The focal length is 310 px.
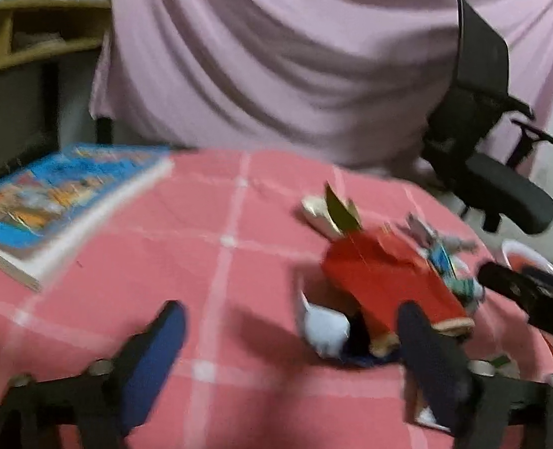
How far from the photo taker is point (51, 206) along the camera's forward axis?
175 mm

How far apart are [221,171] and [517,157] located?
1.144 m

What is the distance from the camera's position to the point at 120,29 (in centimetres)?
72.6

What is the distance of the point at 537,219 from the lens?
53.1cm

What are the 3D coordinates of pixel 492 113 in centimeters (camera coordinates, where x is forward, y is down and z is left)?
(54.9, -26.0, -50.2)

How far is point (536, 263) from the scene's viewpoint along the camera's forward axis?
0.396 metres

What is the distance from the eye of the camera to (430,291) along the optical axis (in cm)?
14.7

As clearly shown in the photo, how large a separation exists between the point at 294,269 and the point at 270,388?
9.0 centimetres

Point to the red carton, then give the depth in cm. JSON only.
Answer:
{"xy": [386, 280], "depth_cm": 15.4}

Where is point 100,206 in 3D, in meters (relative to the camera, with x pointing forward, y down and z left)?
(0.203, -0.014, 0.133)

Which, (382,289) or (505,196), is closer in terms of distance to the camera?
(382,289)

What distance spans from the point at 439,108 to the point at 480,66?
0.814ft

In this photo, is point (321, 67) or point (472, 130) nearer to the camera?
point (472, 130)

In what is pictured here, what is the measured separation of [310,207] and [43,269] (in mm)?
216

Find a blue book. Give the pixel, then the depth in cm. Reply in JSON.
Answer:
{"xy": [52, 206], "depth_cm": 17.5}

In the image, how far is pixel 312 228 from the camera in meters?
0.258

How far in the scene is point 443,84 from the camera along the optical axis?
0.906 metres

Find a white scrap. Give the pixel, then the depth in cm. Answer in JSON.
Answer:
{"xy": [324, 326], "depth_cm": 11.6}

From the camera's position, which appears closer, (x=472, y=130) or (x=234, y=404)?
(x=234, y=404)

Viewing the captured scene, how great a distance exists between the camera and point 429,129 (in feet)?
2.851
